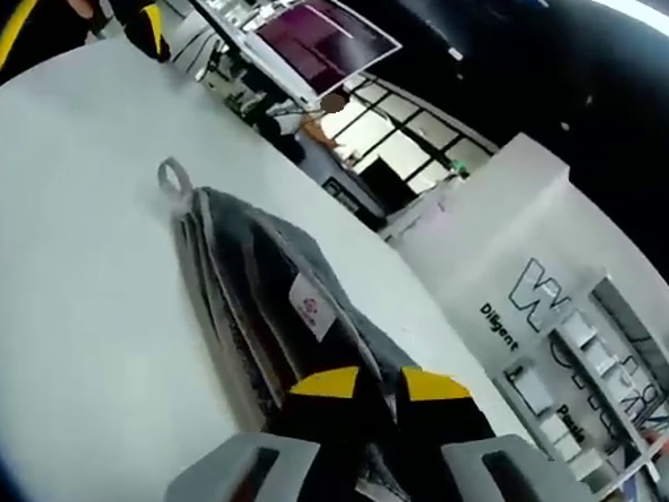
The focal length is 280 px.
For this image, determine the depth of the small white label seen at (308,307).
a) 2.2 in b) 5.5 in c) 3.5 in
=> b
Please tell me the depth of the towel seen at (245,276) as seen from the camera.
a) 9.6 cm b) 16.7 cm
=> b
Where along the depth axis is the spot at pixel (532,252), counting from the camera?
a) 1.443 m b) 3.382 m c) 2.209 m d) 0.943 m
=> c
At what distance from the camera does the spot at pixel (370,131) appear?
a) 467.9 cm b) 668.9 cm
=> a
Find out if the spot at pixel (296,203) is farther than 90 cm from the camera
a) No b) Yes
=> a
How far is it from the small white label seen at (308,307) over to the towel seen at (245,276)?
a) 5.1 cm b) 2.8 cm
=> a
